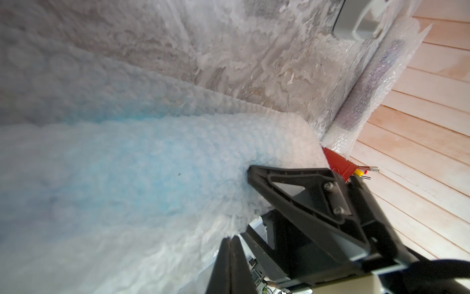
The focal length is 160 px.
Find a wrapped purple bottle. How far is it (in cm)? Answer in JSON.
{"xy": [369, 83], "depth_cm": 39.7}
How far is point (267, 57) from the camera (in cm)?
15.6
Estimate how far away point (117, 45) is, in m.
0.081
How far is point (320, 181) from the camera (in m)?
0.138
